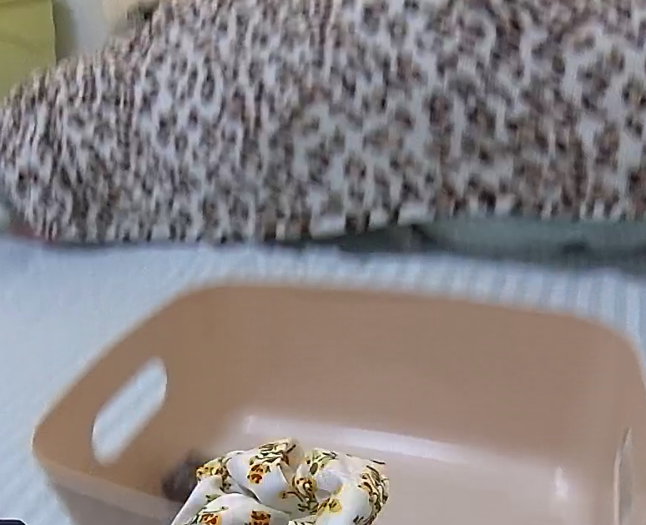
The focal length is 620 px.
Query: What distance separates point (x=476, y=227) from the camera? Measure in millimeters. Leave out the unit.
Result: 651
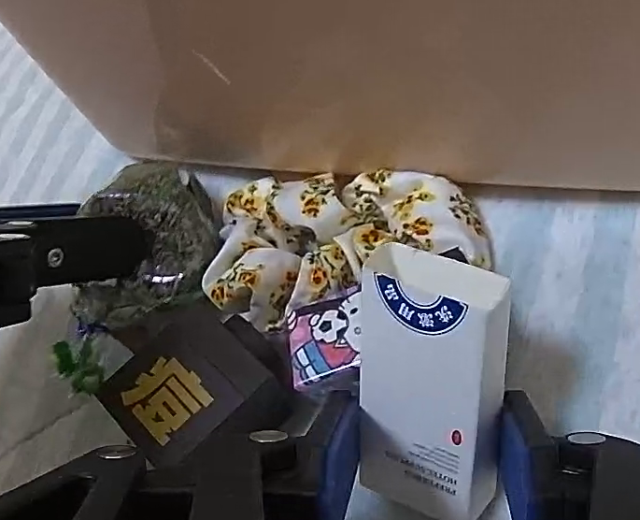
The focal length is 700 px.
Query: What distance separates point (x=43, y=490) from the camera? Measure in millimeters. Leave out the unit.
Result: 85
